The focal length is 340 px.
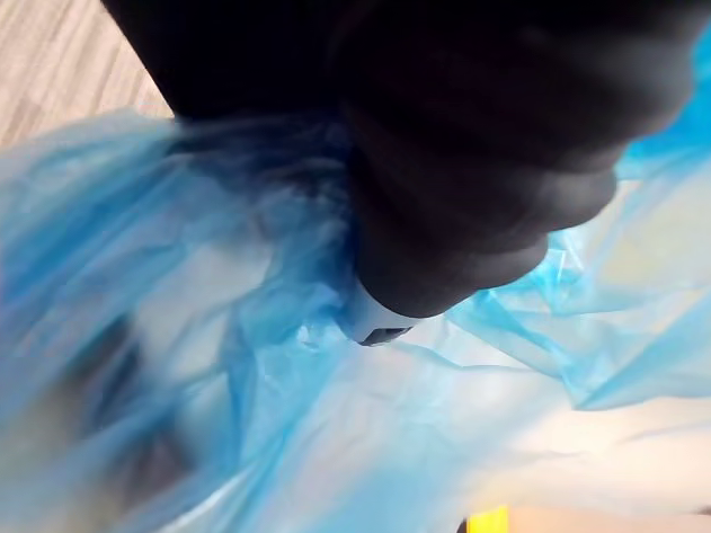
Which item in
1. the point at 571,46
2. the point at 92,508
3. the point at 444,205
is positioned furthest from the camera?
the point at 92,508

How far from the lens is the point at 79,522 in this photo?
0.128 metres

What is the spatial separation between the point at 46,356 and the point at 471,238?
0.620ft

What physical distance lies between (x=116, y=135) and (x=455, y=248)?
164 millimetres

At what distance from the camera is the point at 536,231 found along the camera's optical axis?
7.2 cm

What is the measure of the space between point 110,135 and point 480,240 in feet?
0.560

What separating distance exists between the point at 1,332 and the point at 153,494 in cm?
9.2

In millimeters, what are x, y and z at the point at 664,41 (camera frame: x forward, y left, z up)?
(47, -44, 32)

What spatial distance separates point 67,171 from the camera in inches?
6.33

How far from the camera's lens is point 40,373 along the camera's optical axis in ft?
0.496

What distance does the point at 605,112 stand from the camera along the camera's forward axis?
0.053 meters

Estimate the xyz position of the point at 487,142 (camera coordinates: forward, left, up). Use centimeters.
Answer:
(6.1, -2.3, 2.2)

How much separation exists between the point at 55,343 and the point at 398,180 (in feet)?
0.577

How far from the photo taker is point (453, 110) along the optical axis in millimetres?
60

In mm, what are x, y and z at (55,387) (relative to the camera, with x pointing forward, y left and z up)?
(153, 134, -54)

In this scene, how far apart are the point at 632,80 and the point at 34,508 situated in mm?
205

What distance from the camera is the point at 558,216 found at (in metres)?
0.068

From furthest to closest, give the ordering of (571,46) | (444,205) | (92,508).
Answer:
(92,508) → (444,205) → (571,46)

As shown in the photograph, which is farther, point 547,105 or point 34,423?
point 34,423

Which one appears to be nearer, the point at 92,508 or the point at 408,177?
the point at 408,177

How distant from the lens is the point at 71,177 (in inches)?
6.35

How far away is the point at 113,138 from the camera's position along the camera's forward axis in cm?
15.9

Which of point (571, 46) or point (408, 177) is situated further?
point (408, 177)
